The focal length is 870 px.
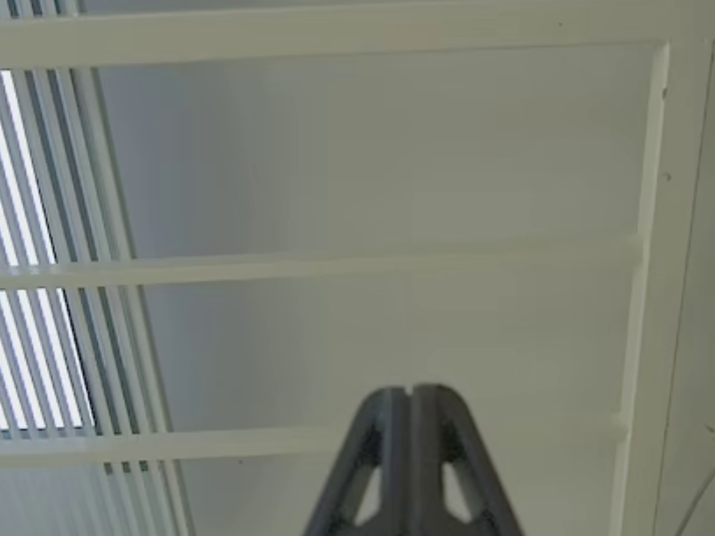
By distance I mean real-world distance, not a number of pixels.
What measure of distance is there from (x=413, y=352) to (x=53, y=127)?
0.518 metres

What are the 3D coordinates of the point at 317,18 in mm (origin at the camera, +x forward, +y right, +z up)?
(721, -32, 202)

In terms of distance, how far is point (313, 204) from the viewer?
105.1 cm

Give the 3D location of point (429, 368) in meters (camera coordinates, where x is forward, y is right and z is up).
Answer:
(1.139, 0.097, -0.135)

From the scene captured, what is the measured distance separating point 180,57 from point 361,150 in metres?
0.339

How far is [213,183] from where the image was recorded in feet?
3.396

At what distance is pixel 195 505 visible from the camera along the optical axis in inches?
45.28

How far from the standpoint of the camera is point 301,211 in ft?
3.459

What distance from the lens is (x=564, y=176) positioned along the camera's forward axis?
1032 millimetres

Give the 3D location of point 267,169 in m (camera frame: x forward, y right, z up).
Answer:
(1.031, -0.104, 0.114)

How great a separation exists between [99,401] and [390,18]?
571 mm

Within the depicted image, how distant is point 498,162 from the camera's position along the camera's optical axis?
104.0cm

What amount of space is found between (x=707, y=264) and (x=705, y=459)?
0.234 meters

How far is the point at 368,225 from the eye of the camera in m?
1.059

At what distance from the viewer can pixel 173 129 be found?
3.306 feet

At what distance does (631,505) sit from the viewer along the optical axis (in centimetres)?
98.9
